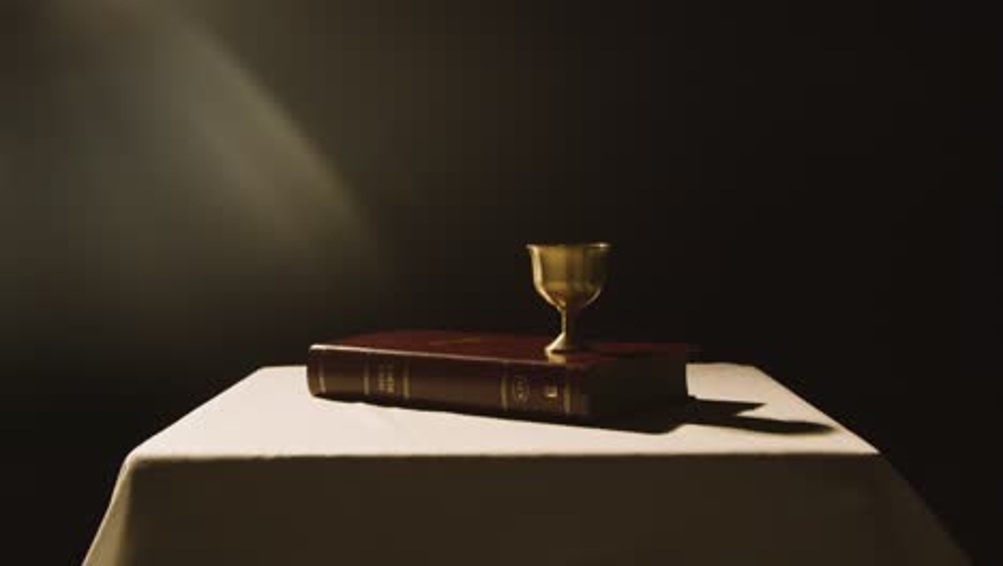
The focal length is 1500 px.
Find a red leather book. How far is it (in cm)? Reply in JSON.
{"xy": [496, 374], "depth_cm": 109.2}
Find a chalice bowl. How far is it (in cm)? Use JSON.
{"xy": [569, 284], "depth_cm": 113.9}
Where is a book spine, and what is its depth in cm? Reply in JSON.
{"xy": [446, 382], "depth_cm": 111.7}
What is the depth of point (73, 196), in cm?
146.5
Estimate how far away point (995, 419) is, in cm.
144.2
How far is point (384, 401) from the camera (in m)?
1.15
